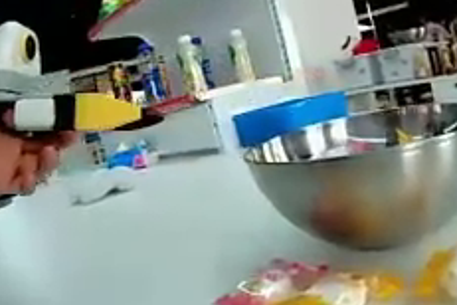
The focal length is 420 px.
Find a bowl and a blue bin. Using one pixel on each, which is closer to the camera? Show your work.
Bowl: pixel (370, 179), depth ≈ 23.4 cm
Blue bin: pixel (266, 123), depth ≈ 102.0 cm
Compare the depths: 23.4 < 102.0
Answer: bowl
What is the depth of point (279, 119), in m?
0.989
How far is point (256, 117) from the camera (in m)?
1.036
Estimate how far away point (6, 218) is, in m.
0.914
